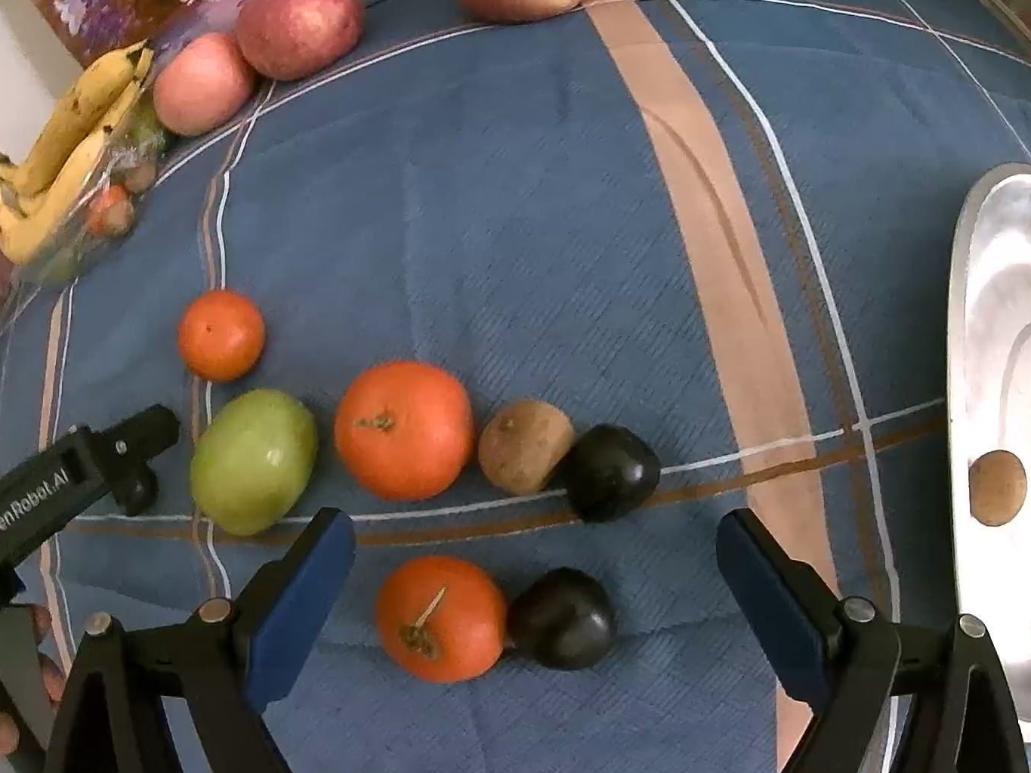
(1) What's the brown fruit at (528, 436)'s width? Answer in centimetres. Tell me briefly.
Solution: Somewhere near 2.1 cm.
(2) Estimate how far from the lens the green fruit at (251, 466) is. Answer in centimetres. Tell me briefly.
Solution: Approximately 12.2 cm.
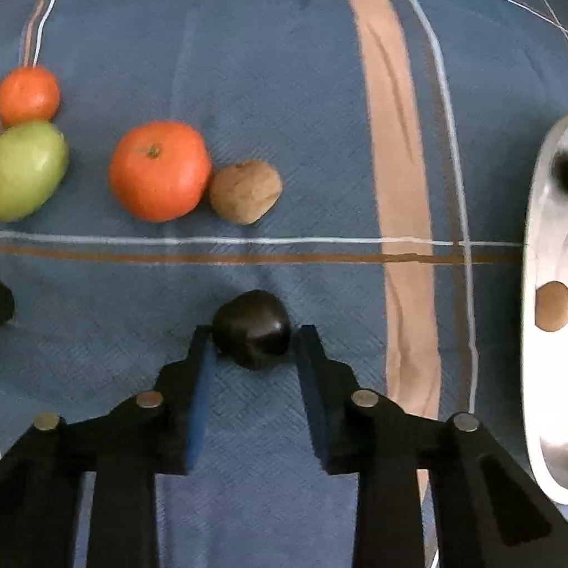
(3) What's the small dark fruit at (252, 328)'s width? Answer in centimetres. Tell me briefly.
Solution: Somewhere near 2.8 cm.
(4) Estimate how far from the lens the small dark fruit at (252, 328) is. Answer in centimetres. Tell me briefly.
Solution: Approximately 11.7 cm.
